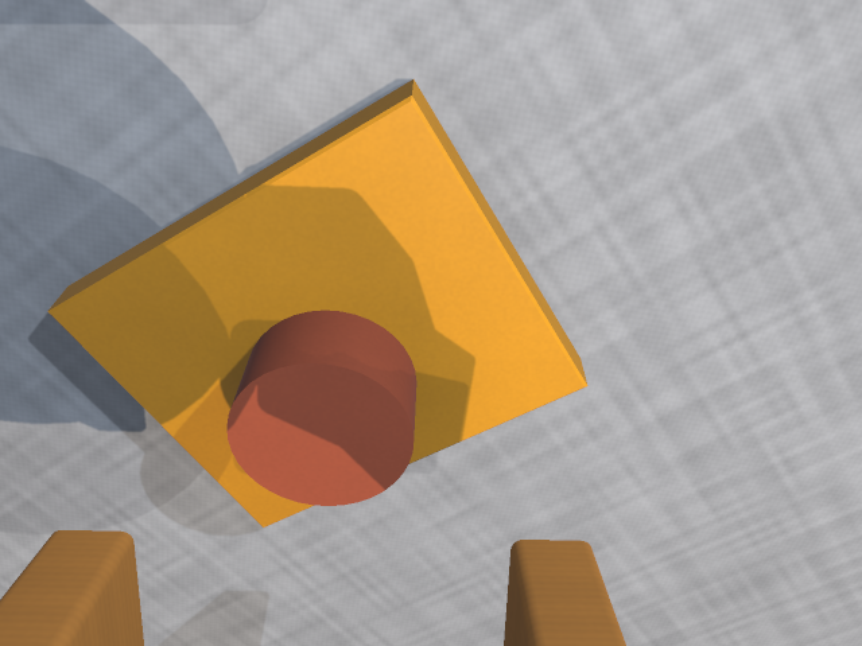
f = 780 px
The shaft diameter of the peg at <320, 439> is 2.8cm.
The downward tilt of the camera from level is 57°.
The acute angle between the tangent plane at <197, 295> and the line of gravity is 90°.
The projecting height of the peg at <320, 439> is 1.4cm.
